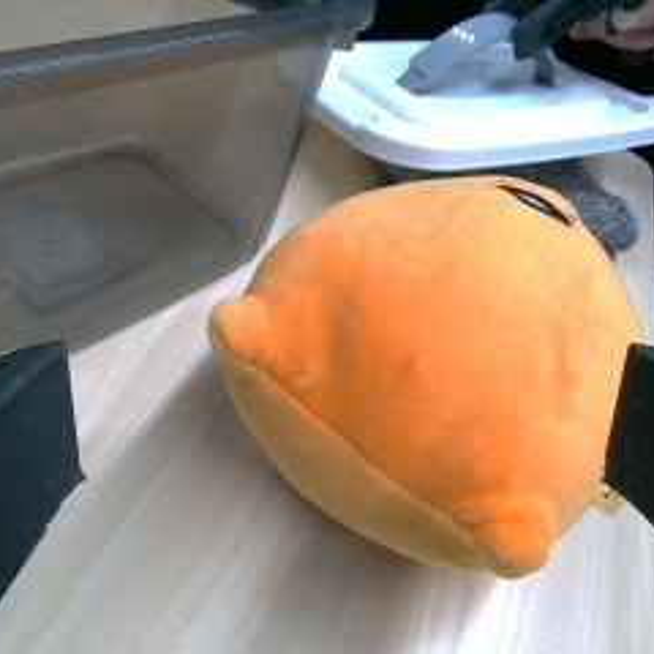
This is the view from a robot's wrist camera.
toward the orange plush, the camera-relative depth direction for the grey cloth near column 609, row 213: closer
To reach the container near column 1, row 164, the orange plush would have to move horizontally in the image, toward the left.
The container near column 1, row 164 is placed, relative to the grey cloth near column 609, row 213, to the left in this shot.
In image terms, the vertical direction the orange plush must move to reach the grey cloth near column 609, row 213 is up.
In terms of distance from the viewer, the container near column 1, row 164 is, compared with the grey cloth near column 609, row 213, closer.
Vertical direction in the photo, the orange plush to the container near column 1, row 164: up.
